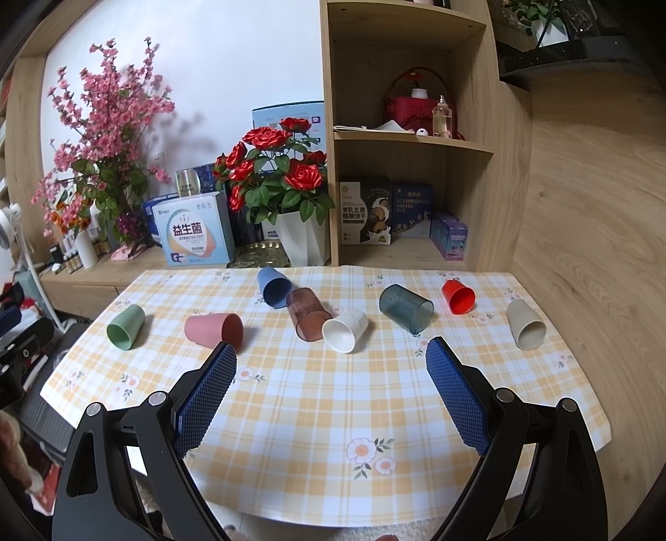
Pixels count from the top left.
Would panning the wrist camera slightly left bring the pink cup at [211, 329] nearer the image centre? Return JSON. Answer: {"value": "yes"}
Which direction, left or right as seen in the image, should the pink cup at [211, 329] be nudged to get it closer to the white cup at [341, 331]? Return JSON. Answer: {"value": "right"}
